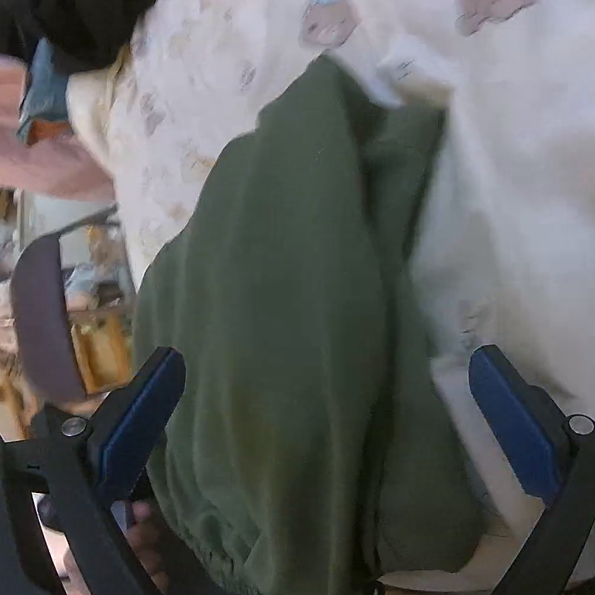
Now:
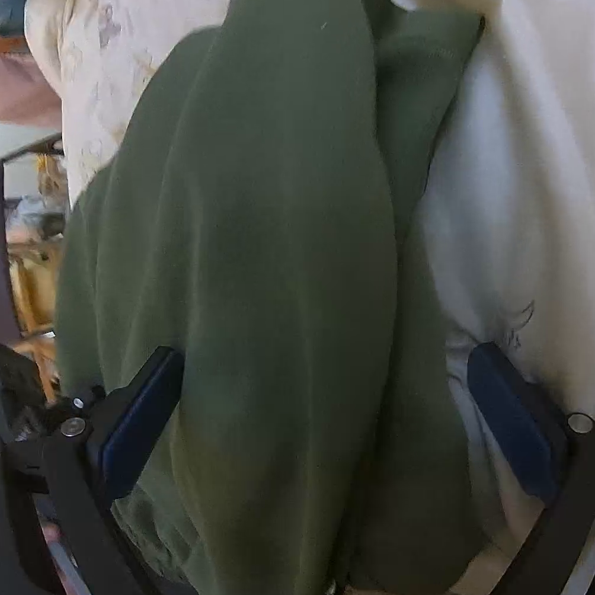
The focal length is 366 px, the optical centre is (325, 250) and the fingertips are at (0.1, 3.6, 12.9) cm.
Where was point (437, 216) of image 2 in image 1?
[417, 266]
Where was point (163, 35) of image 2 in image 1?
[205, 126]
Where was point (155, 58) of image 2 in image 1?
[201, 148]
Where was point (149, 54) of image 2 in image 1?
[194, 143]
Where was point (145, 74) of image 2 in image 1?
[193, 161]
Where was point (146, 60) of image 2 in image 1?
[192, 148]
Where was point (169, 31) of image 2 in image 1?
[209, 123]
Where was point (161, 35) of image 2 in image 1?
[203, 125]
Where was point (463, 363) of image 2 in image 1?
[463, 368]
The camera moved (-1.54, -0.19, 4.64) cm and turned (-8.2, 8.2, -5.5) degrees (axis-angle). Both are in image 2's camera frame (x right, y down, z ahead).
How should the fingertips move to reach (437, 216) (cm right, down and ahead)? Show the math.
In image 1: (417, 266)
Lens distortion: small
Corrected for the turn = (417, 266) rotated by (8.2, -8.2, 5.5) degrees = (364, 220)
Disparity in x = 364 - 437 = -73 px
Pixels from centre = 364 - 325 = 39 px
Depth = (focal length × move right - pixels from centre × move ahead) / disparity = (366 × (-1.54) - 39 × 4.64) / (-73) = (-563.64 - 180.96) / (-73) = -744.6 / (-73) = 10.2 cm
Right of the camera ≈ 3.3 cm
Down from the camera ≈ -1.0 cm
From the fingertips = (right, down, depth) - fingertips = (3.3, -1.0, 10.2) - (0.1, 3.6, 12.9) = (3.2, -4.6, -2.7) cm
Between the fingers? no
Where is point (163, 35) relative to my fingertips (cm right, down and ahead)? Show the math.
In image 1: (205, 126)
Lens distortion: too large to triangulate
Depth by eye ≈ 22.7 cm
Right of the camera ≈ -12.5 cm
Down from the camera ≈ -16.7 cm
From the fingertips = (right, down, depth) - fingertips = (-12.5, -16.7, 22.7) - (0.1, 3.6, 12.9) = (-12.6, -20.3, 9.8) cm
Between the fingers? no
